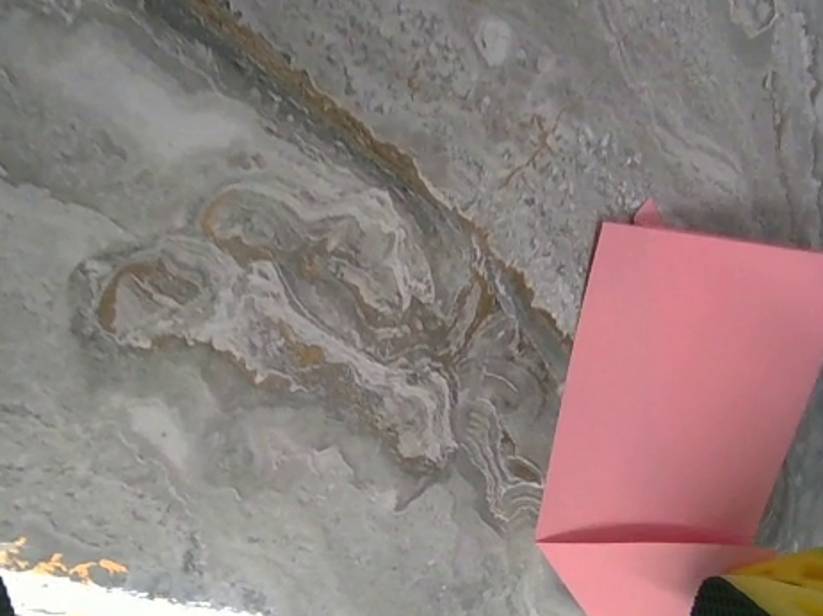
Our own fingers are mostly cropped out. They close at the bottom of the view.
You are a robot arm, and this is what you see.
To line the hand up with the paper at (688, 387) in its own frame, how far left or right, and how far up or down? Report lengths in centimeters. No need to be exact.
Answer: 11 cm to the right / 4 cm down.
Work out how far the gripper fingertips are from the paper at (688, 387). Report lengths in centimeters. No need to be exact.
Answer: Approximately 18 cm.
